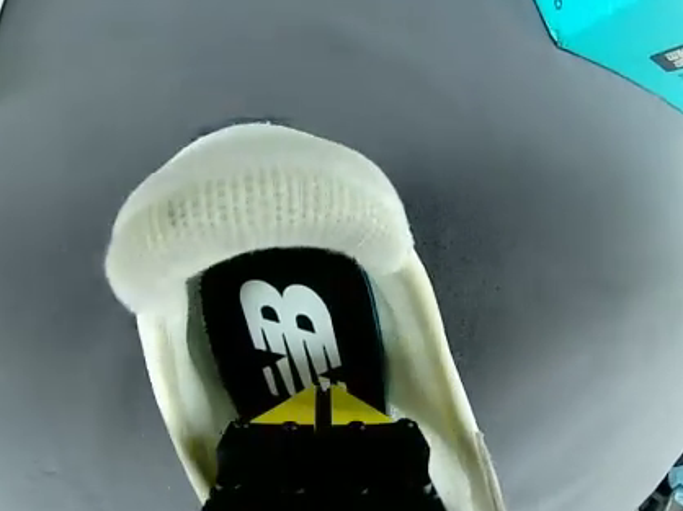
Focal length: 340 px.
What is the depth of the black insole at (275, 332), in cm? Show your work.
True size ≈ 6.6 cm
Opposite edges: (209, 337), (378, 326)
Apparent size = √((378 − 209)² + (337 − 326)²) = 169 px
Depth = focal length × true size / apparent size = 340 × 6.6 / 169 = 13.3 cm
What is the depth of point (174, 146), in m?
0.140
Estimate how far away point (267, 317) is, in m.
0.126
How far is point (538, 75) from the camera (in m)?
0.177
